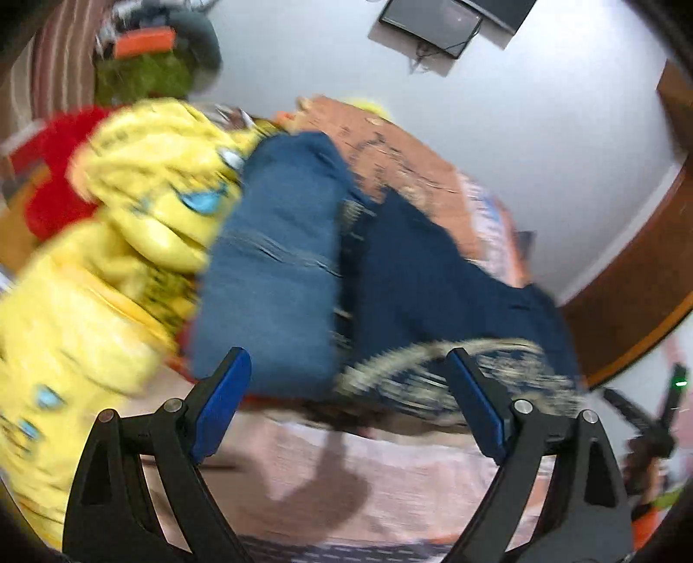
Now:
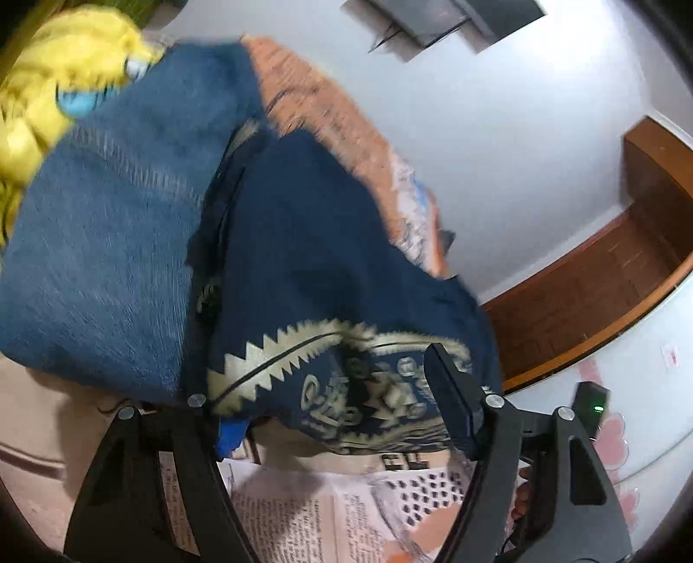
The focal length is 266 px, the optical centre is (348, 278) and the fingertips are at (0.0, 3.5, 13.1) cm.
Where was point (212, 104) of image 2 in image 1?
[321, 191]
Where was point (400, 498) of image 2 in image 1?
[486, 466]
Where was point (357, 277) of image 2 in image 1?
[447, 302]
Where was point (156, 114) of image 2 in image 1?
[286, 211]
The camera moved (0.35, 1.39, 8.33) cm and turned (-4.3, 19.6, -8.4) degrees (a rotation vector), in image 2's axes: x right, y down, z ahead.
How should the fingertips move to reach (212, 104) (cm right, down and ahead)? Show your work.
Match in image 1: (321, 191)
Lens distortion: too large to triangulate
Estimated depth ≈ 14.5 cm
Right of the camera ≈ -9.9 cm
Down from the camera ≈ -12.8 cm
From the fingertips = (right, down, depth) - fingertips = (-9.9, -12.8, 14.5) - (0.0, 3.5, 13.1) = (-9.9, -16.3, 1.4) cm
Between the fingers? no
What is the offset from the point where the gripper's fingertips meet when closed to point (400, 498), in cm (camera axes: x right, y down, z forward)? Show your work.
Match in image 1: (486, 466)
Lens distortion: too large to triangulate
Estimated depth ≈ 14.6 cm
Right of the camera ≈ 4.0 cm
Down from the camera ≈ 16.5 cm
From the fingertips = (right, down, depth) - fingertips = (4.0, 16.5, 14.6) - (0.0, 3.5, 13.1) = (4.0, 13.0, 1.5) cm
Between the fingers? no
